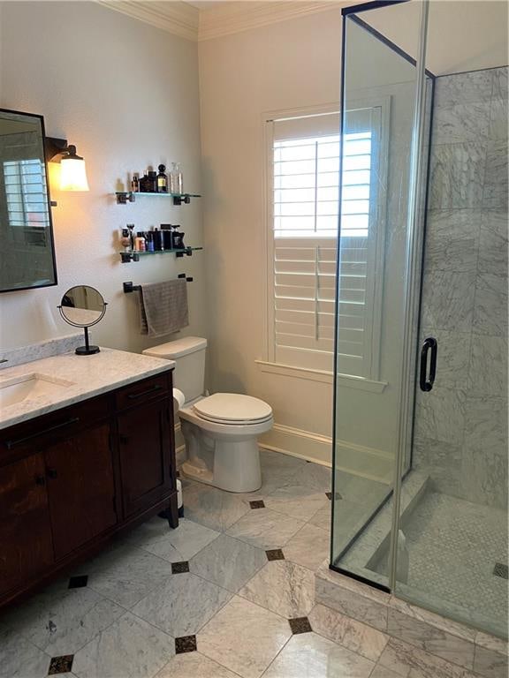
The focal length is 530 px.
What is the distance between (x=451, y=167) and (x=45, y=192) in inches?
76.5

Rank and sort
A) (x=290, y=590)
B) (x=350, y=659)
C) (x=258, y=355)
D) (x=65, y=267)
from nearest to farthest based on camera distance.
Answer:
1. (x=350, y=659)
2. (x=290, y=590)
3. (x=65, y=267)
4. (x=258, y=355)

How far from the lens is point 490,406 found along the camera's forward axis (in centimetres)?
263

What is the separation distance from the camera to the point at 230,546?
2.58 m

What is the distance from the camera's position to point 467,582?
2.21m

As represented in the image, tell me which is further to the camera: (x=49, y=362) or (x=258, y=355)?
(x=258, y=355)

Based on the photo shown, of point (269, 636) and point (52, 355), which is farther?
point (52, 355)

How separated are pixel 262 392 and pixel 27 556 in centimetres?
188

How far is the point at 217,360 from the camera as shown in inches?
148

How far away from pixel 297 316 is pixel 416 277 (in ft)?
2.71

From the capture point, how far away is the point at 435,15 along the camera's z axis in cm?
218

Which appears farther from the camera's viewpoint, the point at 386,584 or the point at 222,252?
the point at 222,252

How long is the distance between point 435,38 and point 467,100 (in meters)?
0.32

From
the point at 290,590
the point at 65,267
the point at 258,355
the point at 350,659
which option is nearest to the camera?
the point at 350,659

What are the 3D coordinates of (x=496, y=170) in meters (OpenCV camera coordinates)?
(1.12, -0.78, 2.45)

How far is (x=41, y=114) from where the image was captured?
2492mm

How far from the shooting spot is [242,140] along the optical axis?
10.8ft

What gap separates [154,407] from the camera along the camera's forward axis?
2.50 meters

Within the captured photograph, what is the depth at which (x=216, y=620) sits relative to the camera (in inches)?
83.5

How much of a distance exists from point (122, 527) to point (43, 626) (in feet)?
1.58

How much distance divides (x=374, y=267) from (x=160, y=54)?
77.8 inches

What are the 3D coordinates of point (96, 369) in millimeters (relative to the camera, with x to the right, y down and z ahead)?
(-722, 140, 2428)

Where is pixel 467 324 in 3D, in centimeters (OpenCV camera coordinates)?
(107, -7, 267)
